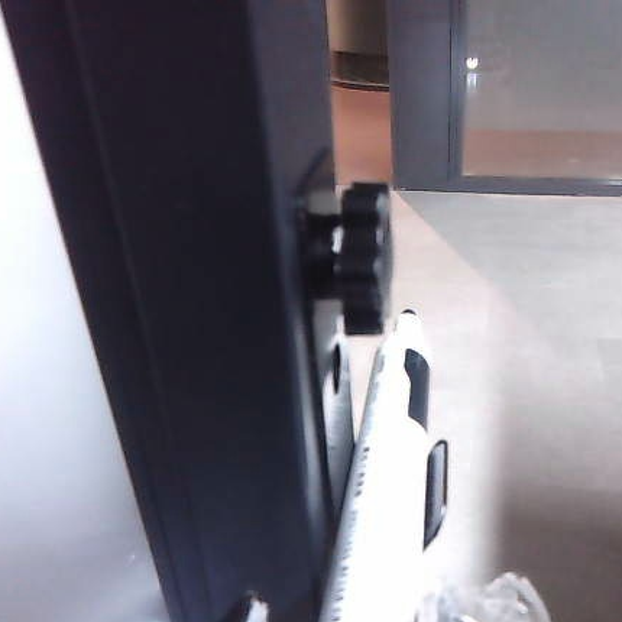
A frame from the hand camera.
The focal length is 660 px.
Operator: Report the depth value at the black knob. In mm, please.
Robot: It's about 97 mm away.
